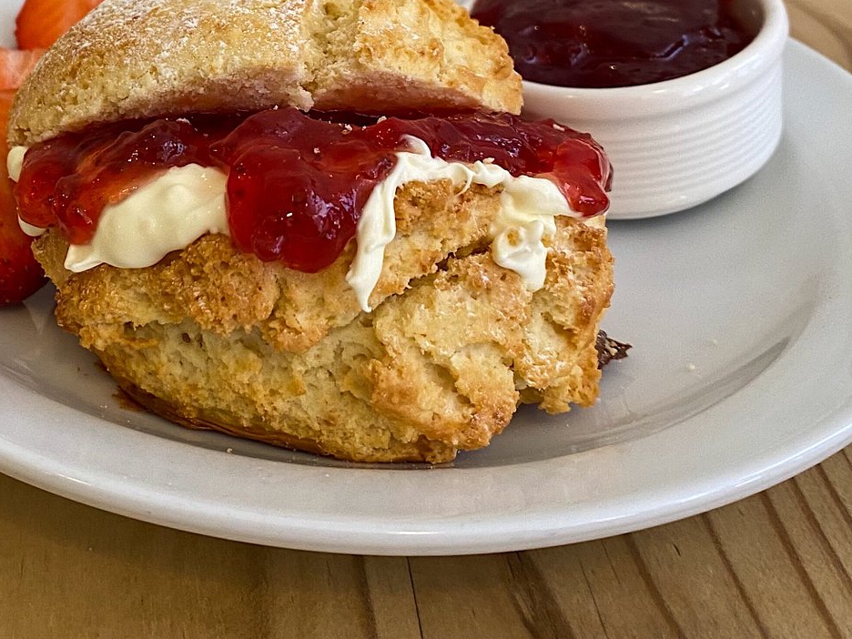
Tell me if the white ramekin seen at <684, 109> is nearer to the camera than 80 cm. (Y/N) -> Y
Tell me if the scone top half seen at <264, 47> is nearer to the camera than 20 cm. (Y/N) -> N
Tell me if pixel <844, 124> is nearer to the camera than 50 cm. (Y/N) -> Y
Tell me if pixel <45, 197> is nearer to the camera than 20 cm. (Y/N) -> N
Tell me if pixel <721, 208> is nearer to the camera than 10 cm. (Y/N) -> N
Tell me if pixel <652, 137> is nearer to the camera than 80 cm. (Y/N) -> Y
